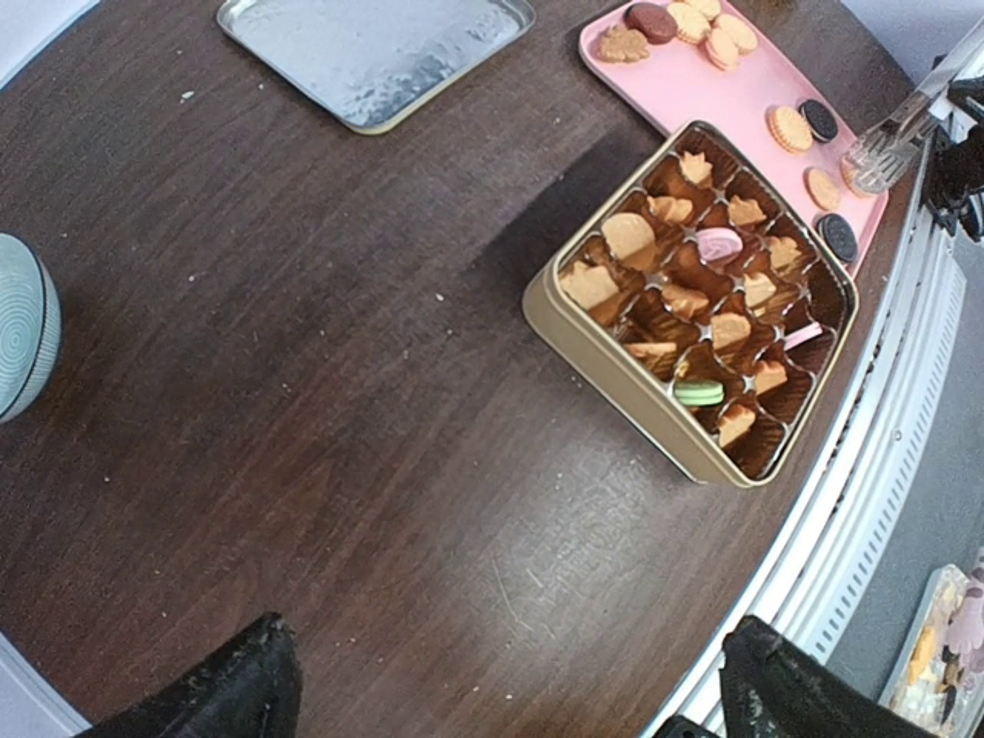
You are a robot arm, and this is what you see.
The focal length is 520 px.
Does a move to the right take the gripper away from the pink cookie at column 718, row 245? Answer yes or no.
no
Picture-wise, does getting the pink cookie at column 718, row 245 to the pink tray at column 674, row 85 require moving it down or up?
up
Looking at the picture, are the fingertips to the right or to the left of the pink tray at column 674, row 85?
left
